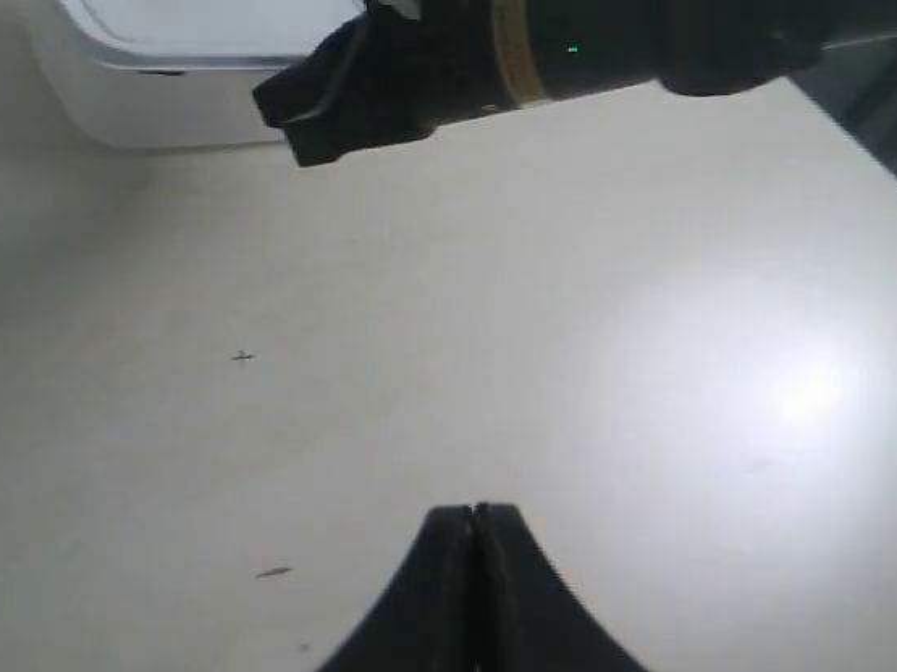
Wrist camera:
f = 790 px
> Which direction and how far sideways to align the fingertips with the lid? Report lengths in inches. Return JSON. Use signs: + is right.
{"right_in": -5.8}
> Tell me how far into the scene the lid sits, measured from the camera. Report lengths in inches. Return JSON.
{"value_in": 13.9}
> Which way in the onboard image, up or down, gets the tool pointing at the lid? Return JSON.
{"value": "up"}
